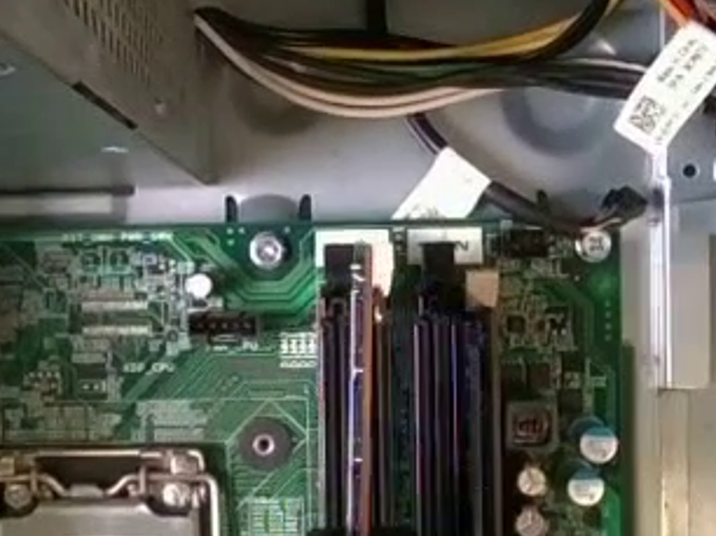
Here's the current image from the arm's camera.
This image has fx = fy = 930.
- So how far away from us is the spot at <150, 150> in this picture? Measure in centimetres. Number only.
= 14.0
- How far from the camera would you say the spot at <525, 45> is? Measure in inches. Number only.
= 8.3
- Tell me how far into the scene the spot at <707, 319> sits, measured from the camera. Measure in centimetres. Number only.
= 21.8
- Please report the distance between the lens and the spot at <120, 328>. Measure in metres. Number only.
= 0.205
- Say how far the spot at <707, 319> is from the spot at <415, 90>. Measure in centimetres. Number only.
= 8.5
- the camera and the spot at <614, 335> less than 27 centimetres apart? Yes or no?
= yes
